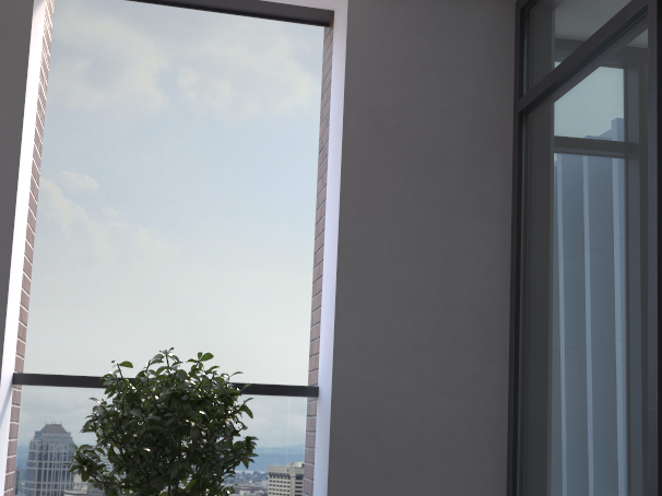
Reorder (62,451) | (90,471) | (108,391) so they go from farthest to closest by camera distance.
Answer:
(62,451)
(108,391)
(90,471)

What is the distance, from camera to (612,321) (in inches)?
131

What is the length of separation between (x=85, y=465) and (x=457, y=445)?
1527 millimetres

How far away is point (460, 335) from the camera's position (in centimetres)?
419

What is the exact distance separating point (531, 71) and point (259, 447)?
2.06 m

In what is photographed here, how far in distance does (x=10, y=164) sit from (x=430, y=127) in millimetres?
1767

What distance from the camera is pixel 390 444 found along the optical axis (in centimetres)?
405

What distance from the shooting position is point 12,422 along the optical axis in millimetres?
4126

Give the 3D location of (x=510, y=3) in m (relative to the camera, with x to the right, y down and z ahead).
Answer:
(0.83, -1.13, 4.51)

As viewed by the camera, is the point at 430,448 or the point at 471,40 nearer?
the point at 430,448

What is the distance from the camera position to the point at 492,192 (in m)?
4.33

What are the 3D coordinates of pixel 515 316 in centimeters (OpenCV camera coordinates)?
(81, 30, 419)

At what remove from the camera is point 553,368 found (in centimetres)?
378

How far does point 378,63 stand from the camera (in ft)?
14.2

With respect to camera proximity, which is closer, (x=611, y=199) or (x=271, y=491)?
(x=611, y=199)

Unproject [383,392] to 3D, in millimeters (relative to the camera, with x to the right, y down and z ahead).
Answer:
(225, 615, 4081)

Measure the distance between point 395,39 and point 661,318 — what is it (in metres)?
1.96

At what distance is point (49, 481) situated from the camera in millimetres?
4113

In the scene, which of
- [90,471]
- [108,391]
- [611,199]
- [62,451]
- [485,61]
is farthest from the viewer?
[485,61]

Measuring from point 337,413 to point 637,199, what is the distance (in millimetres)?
1554

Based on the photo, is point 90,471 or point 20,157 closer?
point 90,471

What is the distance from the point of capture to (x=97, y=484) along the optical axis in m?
3.69

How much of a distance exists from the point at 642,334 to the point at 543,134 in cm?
127
